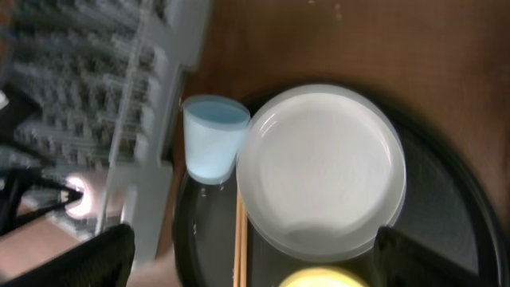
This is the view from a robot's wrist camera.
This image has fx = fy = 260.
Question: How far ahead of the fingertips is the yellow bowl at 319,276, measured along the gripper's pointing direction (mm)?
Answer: about 110 millimetres

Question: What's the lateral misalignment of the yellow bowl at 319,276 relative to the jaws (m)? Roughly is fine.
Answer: 0.07 metres to the right

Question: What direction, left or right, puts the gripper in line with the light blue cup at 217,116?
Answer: left

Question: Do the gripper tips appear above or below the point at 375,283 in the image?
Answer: above

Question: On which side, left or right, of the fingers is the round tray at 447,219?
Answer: right

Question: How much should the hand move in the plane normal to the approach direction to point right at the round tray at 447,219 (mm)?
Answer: 185 millimetres to the right, then 97 millimetres down

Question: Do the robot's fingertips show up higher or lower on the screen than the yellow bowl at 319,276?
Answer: higher

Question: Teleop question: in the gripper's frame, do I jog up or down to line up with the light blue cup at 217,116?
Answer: down

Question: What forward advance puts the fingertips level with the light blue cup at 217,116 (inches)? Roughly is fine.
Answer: about 8 inches

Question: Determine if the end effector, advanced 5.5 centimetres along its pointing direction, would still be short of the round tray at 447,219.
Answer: yes

